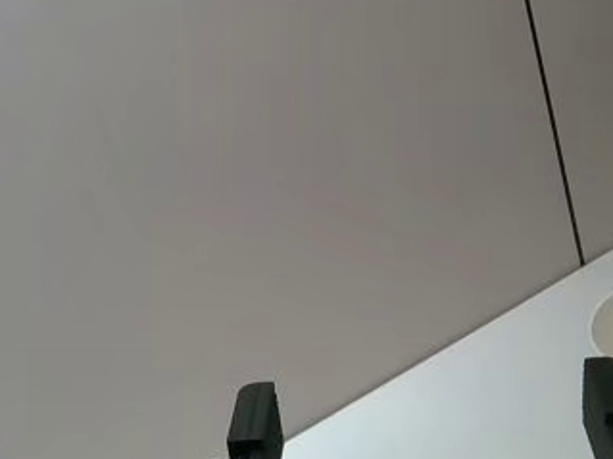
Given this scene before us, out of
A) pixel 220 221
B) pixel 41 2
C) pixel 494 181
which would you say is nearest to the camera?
pixel 41 2

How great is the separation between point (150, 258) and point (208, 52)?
0.133 meters

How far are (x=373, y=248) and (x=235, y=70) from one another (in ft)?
0.544

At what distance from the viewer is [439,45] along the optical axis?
0.528m

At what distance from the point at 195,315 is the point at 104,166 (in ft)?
0.381

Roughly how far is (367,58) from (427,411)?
0.249 metres

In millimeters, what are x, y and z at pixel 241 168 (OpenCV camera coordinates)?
(-41, -41, 499)

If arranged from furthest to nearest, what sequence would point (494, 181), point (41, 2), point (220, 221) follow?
point (494, 181) > point (220, 221) > point (41, 2)

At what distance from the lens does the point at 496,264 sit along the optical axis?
60.1cm

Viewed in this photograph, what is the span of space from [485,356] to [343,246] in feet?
0.456

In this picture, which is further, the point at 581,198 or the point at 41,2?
the point at 581,198

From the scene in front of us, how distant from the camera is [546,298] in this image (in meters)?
0.610

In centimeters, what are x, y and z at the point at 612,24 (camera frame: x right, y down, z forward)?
(24.9, -16.7, 58.2)

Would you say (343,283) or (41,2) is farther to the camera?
(343,283)

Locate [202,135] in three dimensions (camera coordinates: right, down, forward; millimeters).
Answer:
(-64, -60, 483)

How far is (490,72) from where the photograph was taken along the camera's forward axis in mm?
551

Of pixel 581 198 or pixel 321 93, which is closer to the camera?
pixel 321 93

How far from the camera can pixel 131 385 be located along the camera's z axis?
511 millimetres

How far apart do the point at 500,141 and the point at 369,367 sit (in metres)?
0.199

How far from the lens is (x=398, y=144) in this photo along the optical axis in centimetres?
53.8

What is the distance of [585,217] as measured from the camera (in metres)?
0.626

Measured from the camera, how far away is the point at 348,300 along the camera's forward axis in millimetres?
558

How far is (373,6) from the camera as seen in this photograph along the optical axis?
0.501m
